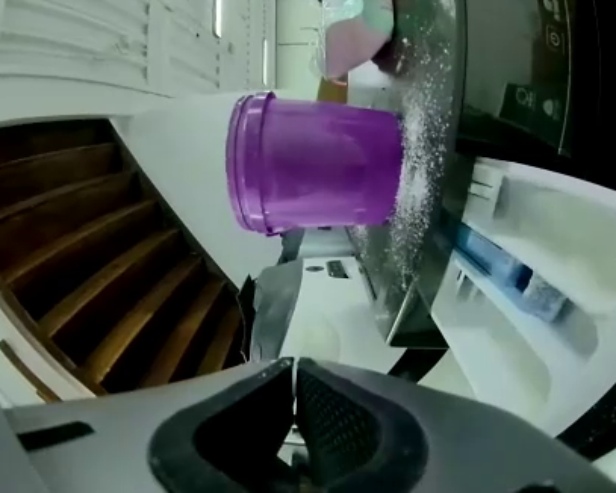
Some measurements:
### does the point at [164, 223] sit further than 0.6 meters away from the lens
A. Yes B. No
A

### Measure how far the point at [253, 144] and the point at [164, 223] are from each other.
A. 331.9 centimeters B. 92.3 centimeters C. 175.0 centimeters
C

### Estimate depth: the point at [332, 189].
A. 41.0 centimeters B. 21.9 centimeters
B

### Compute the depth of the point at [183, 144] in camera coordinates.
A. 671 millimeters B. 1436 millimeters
B

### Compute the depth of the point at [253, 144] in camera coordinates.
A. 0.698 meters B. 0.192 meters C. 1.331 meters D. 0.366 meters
B

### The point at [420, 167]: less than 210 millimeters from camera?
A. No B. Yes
B

